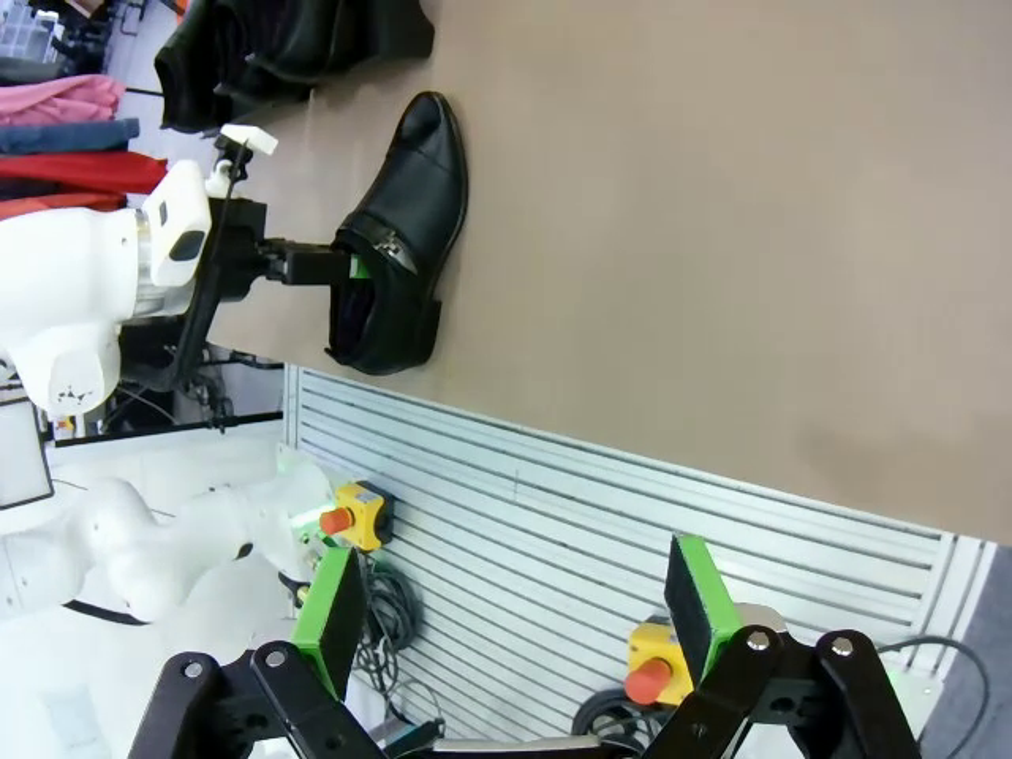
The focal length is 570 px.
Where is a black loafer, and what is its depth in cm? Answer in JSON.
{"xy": [402, 230], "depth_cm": 48.6}
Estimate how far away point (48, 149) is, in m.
1.256
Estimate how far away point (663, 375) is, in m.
0.419
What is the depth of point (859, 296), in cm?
32.5
